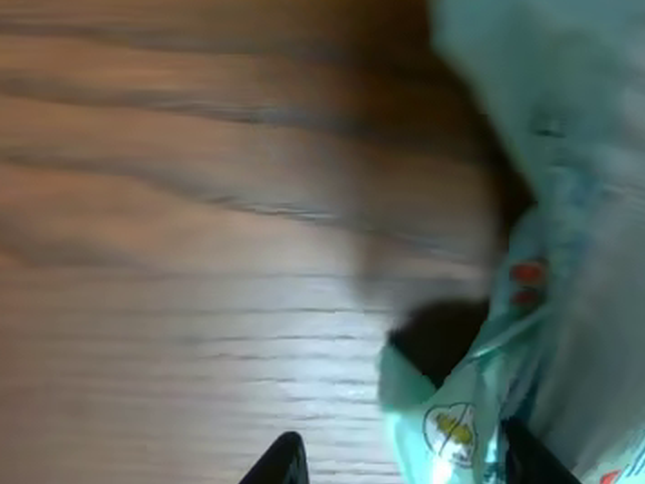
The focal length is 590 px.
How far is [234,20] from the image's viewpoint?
0.109 m

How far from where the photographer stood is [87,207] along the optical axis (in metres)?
0.127

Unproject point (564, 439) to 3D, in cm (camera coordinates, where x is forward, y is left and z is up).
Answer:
(9.3, -4.1, -3.3)

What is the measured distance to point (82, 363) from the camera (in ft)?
0.459

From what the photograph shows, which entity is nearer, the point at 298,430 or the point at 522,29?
the point at 522,29

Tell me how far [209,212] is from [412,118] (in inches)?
1.76

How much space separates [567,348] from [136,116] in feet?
0.297

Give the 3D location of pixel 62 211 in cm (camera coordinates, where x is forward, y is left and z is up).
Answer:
(12.8, 5.3, 0.6)

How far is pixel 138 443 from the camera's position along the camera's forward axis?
0.474 ft

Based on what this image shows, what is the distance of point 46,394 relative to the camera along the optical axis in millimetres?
145

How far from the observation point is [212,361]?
13.3 centimetres

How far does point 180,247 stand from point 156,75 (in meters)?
0.034

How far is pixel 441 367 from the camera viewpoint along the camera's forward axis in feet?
0.401

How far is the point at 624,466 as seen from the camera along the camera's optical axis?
0.094 meters

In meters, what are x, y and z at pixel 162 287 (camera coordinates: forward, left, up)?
(0.130, 0.034, -0.010)

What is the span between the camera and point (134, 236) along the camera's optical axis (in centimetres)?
12.7

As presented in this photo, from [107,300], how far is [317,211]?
0.052 meters

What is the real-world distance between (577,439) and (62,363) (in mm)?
113

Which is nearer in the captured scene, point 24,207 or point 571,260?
point 571,260

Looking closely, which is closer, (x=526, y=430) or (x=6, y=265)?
(x=526, y=430)

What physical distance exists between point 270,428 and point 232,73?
7.8cm
